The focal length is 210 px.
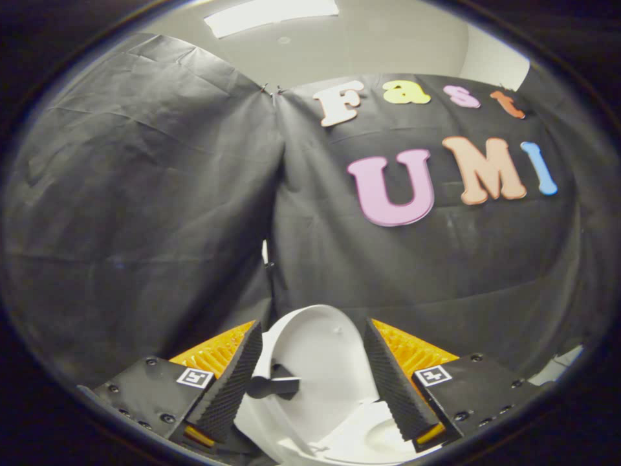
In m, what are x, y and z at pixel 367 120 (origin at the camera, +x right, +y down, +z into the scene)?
(0.244, -0.577, 0.789)

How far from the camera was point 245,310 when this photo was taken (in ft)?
1.977

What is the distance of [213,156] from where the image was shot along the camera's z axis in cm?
60.2

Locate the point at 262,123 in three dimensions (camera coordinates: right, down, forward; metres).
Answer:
(-0.234, -0.604, 0.871)

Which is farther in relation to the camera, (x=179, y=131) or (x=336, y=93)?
(x=336, y=93)

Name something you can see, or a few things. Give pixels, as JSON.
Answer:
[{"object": "small black handle", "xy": [275, 386]}, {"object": "white toilet lid", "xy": [319, 362]}, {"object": "light panel", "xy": [270, 13]}]

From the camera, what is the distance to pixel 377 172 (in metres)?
0.740

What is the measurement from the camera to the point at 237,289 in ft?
2.002

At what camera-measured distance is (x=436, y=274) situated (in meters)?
0.595

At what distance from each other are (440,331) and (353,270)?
15.81 inches

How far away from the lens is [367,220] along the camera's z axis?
72.5 cm

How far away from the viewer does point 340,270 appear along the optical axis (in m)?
0.713

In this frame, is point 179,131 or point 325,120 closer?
point 179,131

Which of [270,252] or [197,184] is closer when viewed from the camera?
[197,184]

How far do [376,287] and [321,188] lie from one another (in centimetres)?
46.9

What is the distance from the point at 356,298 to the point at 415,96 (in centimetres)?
107.0

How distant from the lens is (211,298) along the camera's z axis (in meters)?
0.503

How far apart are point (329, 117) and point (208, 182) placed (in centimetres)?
66.7
